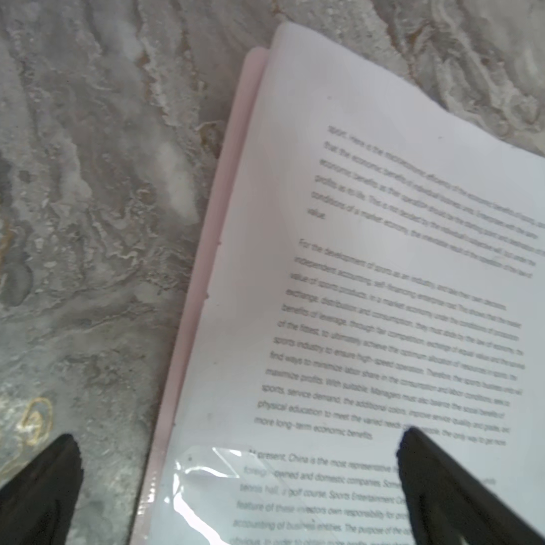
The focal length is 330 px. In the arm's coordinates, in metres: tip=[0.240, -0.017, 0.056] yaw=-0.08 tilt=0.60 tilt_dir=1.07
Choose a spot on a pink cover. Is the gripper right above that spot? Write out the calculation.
Pink cover: at (252, 71)
Going straight down, the gripper lands at: (206, 402)
Error right in the image ≈ 0.020 m
Error up in the image ≈ 0.134 m
Image right, in the arm's axes = (cos(yaw), sin(yaw)) = (cos(-0.08), sin(-0.08)) = (0.997, -0.080)
Image up, in the arm's axes = (-sin(yaw), cos(yaw)) = (0.080, 0.997)
Move = error right × image right + error up × image up = 0.020 × (0.997, -0.080) + 0.134 × (0.080, 0.997) = (0.031, 0.132) m
Target = tip + move = (0.240, -0.017) + (0.031, 0.132) = (0.271, 0.115) m
Distance to move = √(0.031² + 0.132²) = 0.136 m
Lined up (within 0.02 m)? 0.136 ≥ 0.02, so no
